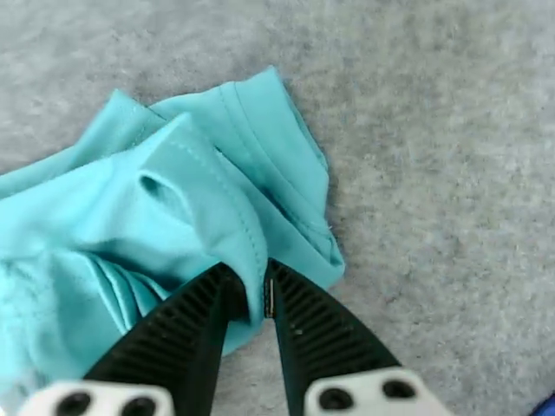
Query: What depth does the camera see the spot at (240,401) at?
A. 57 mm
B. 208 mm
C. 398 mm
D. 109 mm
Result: B.
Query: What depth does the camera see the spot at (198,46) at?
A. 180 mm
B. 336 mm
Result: A.
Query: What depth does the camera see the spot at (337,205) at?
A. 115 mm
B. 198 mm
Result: B.
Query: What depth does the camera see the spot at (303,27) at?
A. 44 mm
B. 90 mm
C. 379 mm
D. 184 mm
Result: D.
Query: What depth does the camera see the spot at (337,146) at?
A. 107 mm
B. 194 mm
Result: B.
